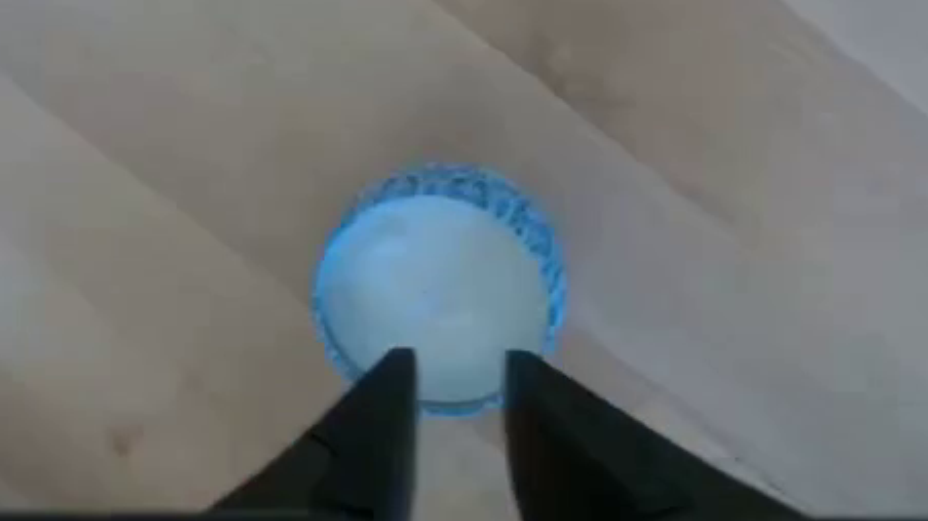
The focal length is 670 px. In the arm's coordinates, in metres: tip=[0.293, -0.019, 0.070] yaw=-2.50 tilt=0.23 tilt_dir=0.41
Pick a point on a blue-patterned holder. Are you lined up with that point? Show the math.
Blue-patterned holder: pixel (462, 183)
Spot straight below the gripper: (498, 278)
Offset right in the picture ≈ -0.010 m
Offset up in the picture ≈ 0.022 m
Picture right, in the arm's axes = (cos(yaw), sin(yaw)) = (cos(-2.50), sin(-2.50)) = (-0.801, -0.598)
Picture up, in the arm's axes = (-sin(yaw), cos(yaw)) = (0.598, -0.801)
Move = offset right * picture right + offset up * picture up = -0.010 * (-0.801, -0.598) + 0.022 * (0.598, -0.801) = (0.021, -0.012) m
New position = tip + move = (0.293, -0.019) + (0.021, -0.012) = (0.314, -0.031) m
Length of the move = sqrt(0.021^2 + (-0.012)^2) = 0.024 m
Lined up (within 0.02 m)? 0.024 >= 0.02, so no
